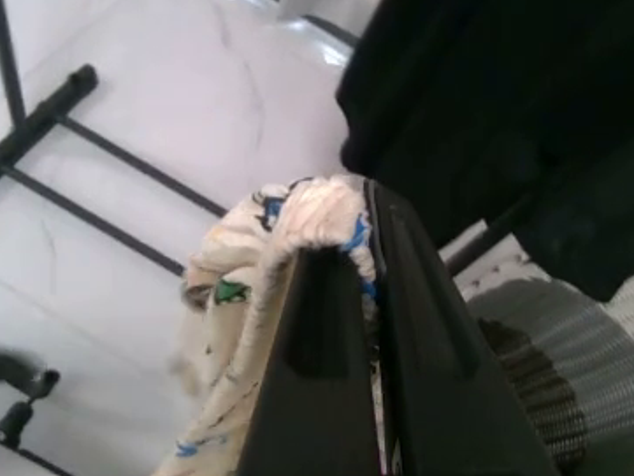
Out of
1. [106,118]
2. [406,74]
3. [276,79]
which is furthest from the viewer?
[276,79]

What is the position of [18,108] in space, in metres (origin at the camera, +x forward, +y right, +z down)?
(0.922, -0.493, -0.215)

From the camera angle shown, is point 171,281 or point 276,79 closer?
point 171,281

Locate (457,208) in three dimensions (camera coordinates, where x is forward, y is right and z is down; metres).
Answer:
(0.552, 0.135, -0.029)

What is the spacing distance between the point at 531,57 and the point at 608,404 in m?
0.713

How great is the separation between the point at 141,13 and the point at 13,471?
99.5 cm

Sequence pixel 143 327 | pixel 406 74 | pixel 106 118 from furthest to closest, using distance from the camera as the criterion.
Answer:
pixel 106 118 → pixel 143 327 → pixel 406 74

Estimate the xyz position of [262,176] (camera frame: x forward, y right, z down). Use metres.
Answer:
(1.152, -0.111, -0.125)

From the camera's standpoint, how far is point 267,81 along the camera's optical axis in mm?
1269

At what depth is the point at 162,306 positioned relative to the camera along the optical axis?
0.965 meters

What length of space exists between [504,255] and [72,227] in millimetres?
708

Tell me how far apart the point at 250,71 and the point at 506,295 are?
2.446 ft

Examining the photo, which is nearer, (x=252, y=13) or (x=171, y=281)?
(x=171, y=281)

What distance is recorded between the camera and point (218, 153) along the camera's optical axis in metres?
1.140

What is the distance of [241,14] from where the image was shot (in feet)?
4.386

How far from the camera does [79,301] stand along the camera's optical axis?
922 millimetres

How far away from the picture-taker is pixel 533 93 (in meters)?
0.419

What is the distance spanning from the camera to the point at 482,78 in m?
0.473

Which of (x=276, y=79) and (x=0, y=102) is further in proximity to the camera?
(x=276, y=79)

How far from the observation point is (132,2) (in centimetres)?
124.7

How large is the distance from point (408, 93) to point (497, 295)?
42.2 centimetres

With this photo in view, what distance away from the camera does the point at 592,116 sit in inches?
14.75

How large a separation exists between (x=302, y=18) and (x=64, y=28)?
544 millimetres
